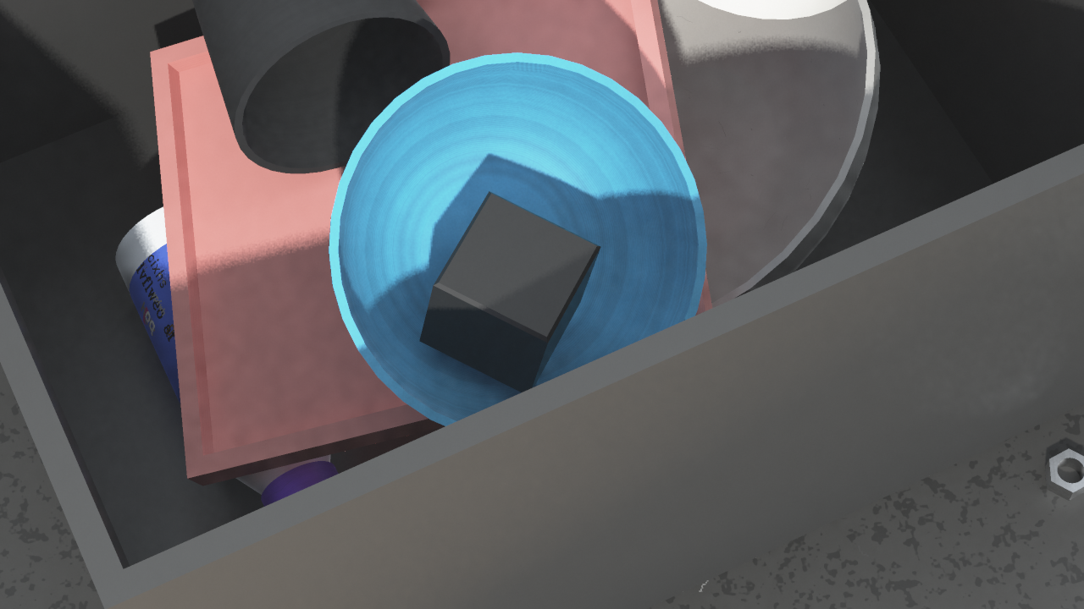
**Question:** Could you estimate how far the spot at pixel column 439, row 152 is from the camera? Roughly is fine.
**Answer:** 770 mm.

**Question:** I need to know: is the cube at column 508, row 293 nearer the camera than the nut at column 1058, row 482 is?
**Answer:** Yes.

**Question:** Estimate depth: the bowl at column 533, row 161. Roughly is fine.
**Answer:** 782 mm.

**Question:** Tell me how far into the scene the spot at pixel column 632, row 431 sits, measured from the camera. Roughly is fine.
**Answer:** 693 mm.

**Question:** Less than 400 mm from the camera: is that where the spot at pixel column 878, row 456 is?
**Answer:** No.

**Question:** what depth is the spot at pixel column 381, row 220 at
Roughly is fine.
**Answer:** 763 mm.

